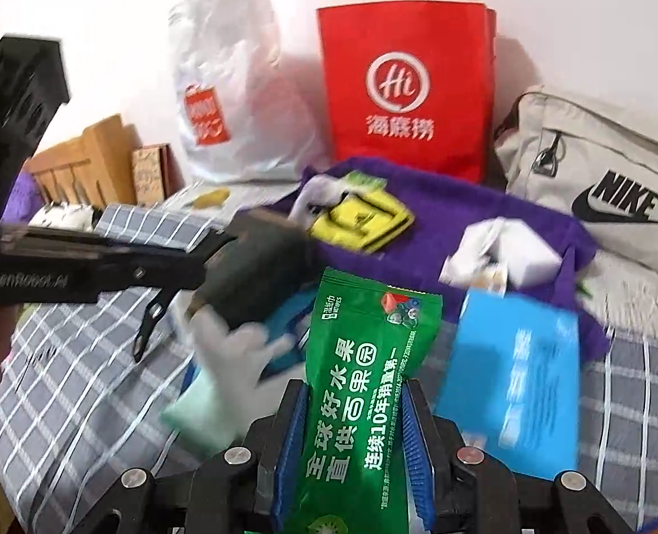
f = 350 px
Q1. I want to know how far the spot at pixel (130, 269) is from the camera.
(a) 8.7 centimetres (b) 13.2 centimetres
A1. (b) 13.2 centimetres

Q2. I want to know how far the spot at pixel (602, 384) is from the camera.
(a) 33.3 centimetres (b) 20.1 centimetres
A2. (b) 20.1 centimetres

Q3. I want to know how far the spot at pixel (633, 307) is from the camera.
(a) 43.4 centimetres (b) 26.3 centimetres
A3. (b) 26.3 centimetres

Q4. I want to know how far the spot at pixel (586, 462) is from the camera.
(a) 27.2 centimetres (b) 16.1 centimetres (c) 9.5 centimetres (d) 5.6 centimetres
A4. (b) 16.1 centimetres

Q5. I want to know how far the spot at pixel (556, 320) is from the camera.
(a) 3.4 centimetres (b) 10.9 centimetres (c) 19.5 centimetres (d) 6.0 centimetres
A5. (c) 19.5 centimetres

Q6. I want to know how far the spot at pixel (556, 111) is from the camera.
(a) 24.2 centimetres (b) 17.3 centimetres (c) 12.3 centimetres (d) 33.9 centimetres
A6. (d) 33.9 centimetres

